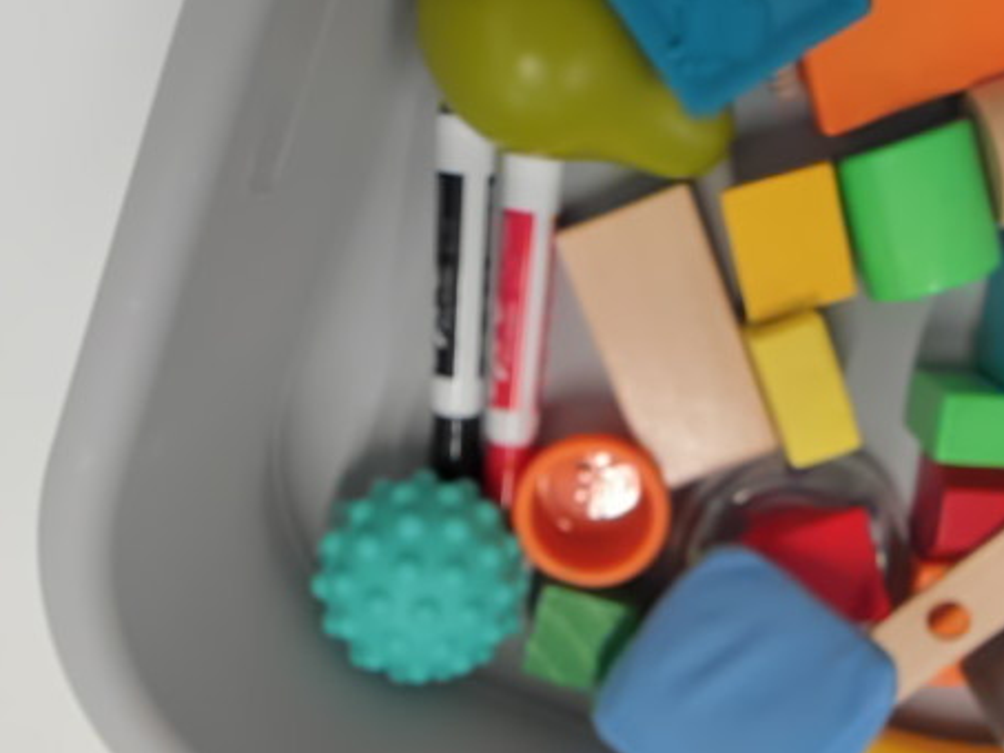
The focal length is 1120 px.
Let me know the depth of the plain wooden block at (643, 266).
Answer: 35.4 cm.
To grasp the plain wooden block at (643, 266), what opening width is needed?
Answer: 4.3 cm.
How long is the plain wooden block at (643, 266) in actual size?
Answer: 9.0 cm.
